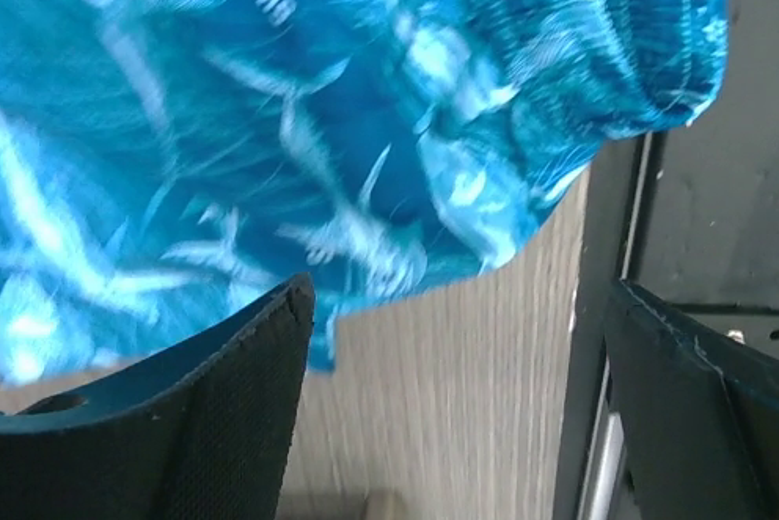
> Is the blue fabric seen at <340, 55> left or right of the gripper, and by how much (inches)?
Best guess: 1.5in to the left.
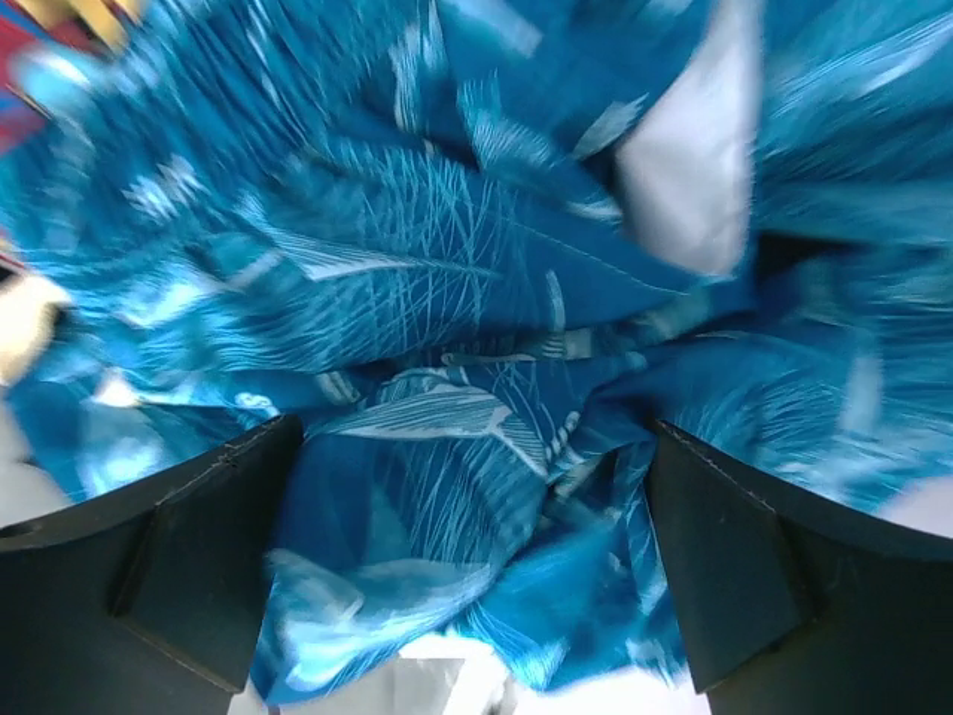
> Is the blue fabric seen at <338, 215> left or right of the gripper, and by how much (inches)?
Best guess: 1.1in to the left.
